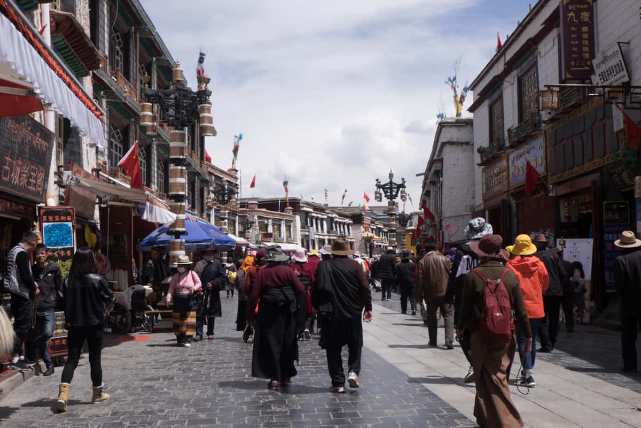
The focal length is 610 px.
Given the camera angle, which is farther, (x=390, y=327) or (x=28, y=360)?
(x=390, y=327)

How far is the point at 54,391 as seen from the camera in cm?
745

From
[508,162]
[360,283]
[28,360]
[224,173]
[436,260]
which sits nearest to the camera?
[360,283]

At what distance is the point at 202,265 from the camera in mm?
14031

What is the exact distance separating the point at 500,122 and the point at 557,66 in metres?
6.36

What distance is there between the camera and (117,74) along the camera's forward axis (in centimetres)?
2092

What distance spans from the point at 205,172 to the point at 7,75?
36.1 m

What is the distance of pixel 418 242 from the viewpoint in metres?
32.8

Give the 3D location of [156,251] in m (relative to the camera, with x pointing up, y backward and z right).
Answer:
(-0.97, -15.88, -4.25)

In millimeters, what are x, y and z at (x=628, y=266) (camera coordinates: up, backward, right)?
(-699, -8148, 4099)

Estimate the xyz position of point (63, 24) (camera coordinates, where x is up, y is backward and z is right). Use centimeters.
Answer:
(411, -1331, -558)

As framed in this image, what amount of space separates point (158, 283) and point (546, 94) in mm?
11361

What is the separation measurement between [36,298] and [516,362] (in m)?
6.79

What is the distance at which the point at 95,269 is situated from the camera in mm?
7508

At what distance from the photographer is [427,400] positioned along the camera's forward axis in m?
6.52

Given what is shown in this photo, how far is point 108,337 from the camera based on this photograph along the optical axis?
12.9m

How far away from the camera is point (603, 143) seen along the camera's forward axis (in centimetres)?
1395

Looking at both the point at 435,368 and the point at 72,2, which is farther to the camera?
the point at 72,2

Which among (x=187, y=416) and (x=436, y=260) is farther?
(x=436, y=260)

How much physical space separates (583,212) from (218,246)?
38.2 ft

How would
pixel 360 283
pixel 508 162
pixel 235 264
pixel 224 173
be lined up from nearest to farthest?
pixel 360 283 → pixel 508 162 → pixel 235 264 → pixel 224 173

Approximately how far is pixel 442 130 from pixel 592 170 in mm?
22754

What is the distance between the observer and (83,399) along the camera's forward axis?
6902 mm
